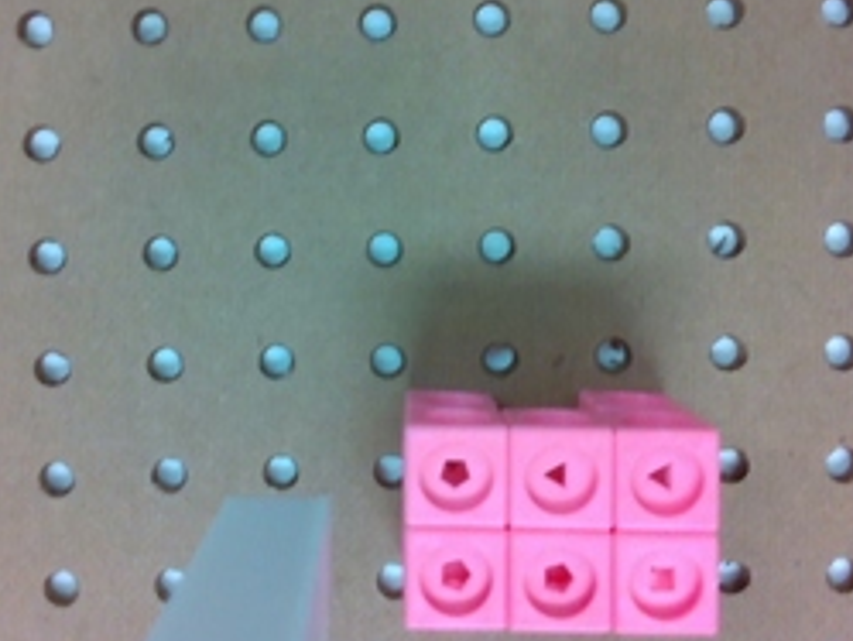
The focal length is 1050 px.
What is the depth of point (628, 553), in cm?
19.3
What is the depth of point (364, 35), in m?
0.229
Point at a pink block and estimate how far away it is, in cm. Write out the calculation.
Location: (453, 587)
Opposite edges: (405, 579), (505, 579)
Apparent size = 505 - 405 = 100 px
Actual size ~ 1.8 cm
Depth = focal length * actual size / apparent size = 1050 * 1.8 / 100 = 18.9 cm
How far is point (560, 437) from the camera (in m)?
0.194
